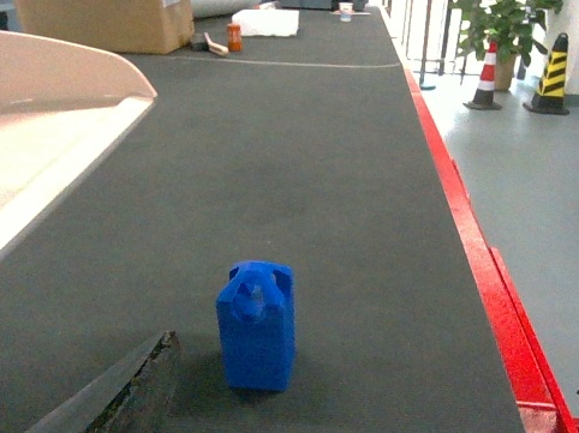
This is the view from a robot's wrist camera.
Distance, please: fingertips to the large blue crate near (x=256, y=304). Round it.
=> 23 centimeters
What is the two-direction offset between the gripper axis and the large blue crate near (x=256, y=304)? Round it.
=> 6 centimeters left / 14 centimeters down
